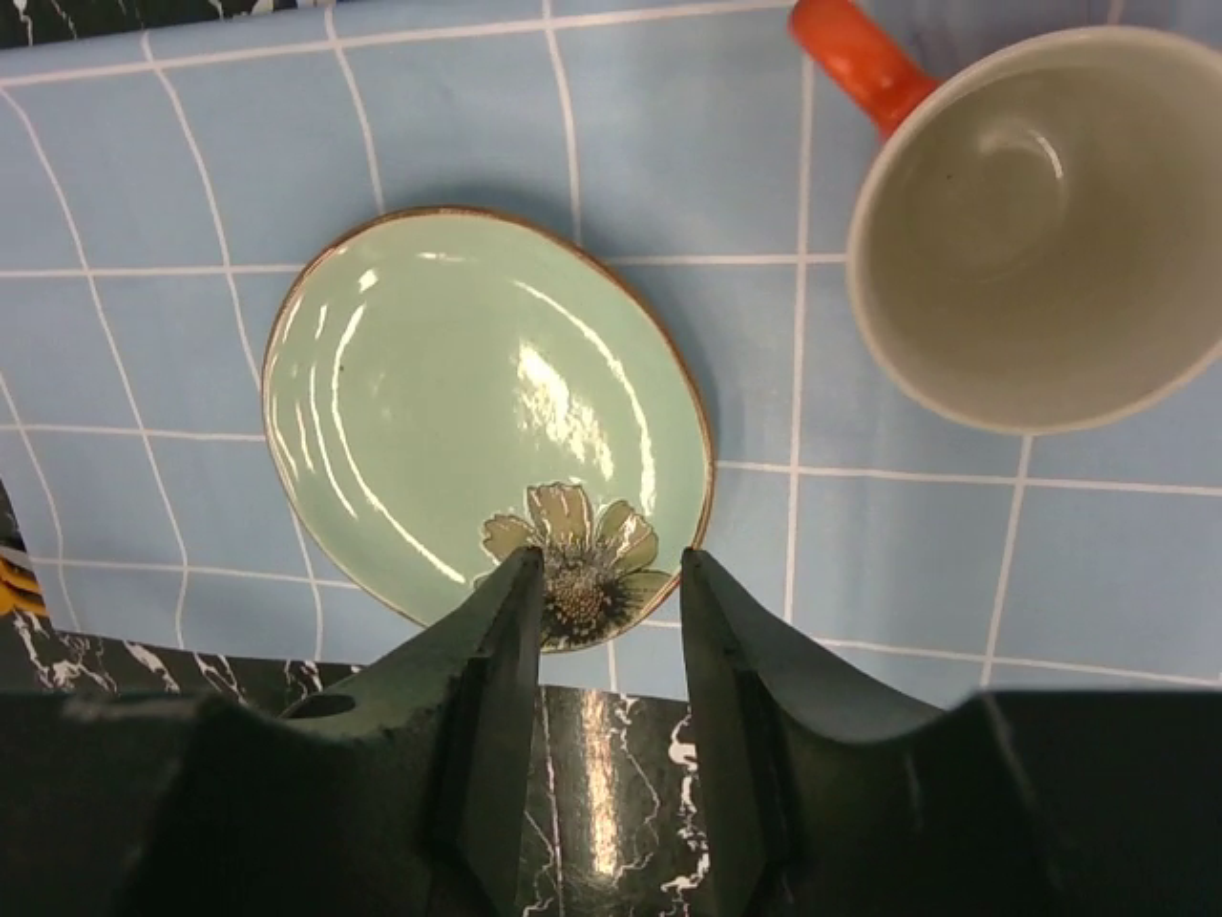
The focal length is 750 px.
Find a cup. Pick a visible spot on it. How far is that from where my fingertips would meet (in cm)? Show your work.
Where the fingertips would meet: pixel (609, 564), depth ≈ 14.9 cm
Cup: pixel (1037, 224), depth ≈ 22.8 cm
Forward = object depth − fingertip depth = 22.8 − 14.9 = 7.9 cm
Right of the fingertips ≈ 13.1 cm
Down from the fingertips ≈ -9.4 cm
Straight-line distance = √(forward² + right² + down²) = √(7.9² + 13.1² + (-9.4)²) = 18.0 cm
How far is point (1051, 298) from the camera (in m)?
0.207
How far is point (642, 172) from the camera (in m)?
0.266
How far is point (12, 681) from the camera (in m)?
0.521
